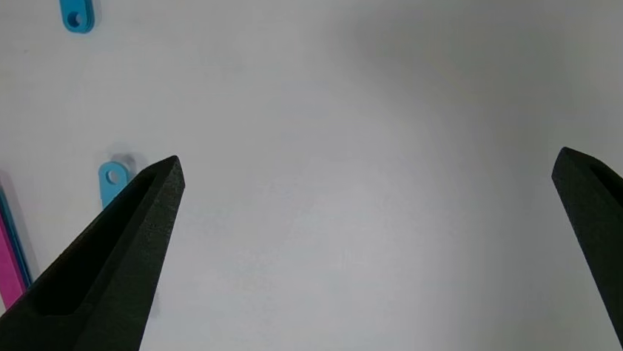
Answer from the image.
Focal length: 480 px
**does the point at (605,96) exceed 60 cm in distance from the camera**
No

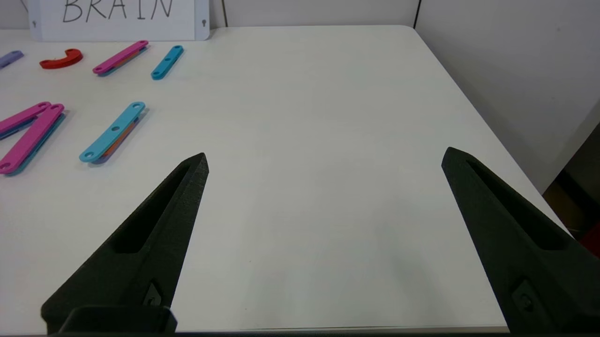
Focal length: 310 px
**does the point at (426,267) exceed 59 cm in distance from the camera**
No

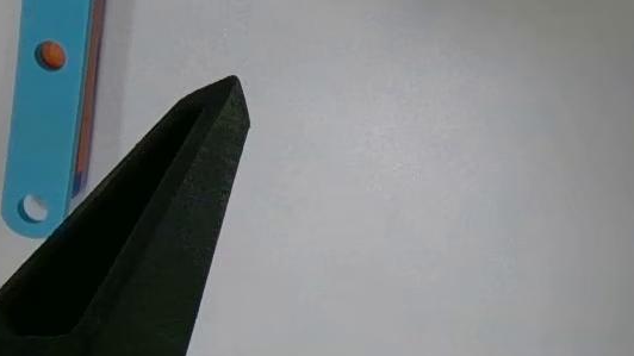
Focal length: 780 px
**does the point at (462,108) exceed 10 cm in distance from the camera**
Yes

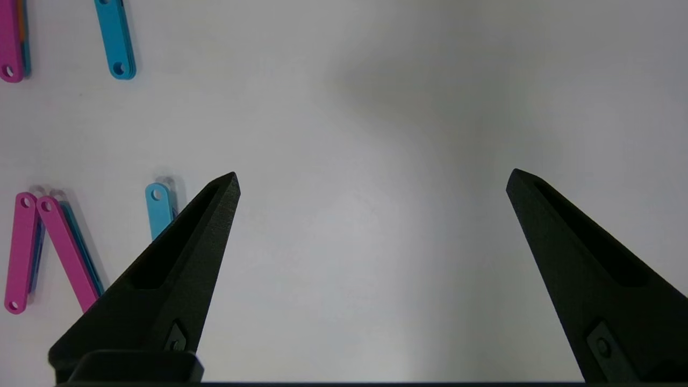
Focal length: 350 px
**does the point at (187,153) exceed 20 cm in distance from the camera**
Yes

